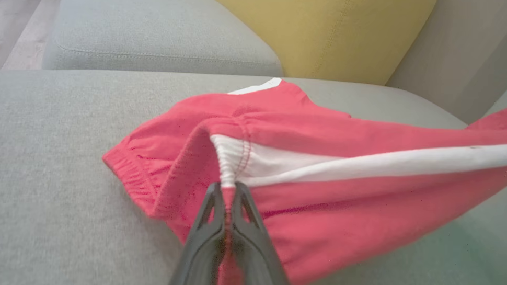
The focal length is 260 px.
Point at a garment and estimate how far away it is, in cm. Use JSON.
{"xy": [358, 182], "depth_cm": 11.7}
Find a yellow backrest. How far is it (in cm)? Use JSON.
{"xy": [337, 17], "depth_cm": 58.2}
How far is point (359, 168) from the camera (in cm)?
11.5
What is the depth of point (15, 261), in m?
0.155
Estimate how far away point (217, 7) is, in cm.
91.5
